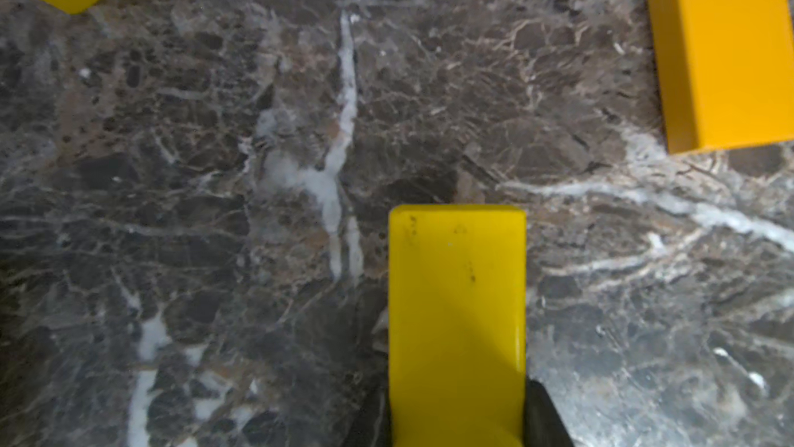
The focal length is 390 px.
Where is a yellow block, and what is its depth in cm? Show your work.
Pixel: (455, 247)
Edge pixels: (389, 370), (524, 370)
Size in the image = 524 - 389 = 135 px
Actual size ~ 2.9 cm
Distance from the camera = focal length * actual size / size in the image = 390 * 2.9 / 135 = 8.4 cm
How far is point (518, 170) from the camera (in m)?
0.110
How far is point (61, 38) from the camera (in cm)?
10.8
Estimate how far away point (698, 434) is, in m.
0.106
